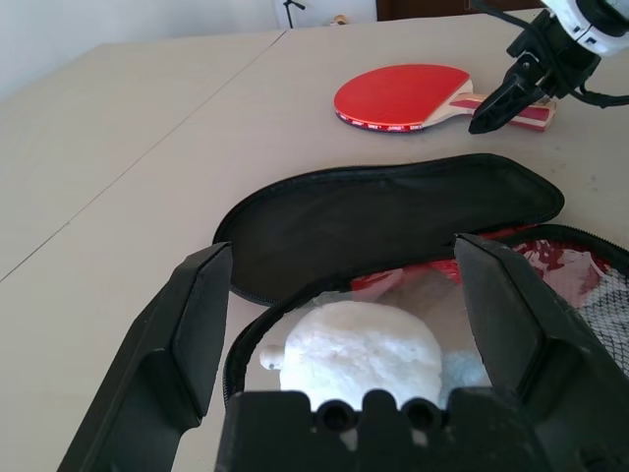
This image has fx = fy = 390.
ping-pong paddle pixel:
x=404, y=97
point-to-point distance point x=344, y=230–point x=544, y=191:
0.165 meters.
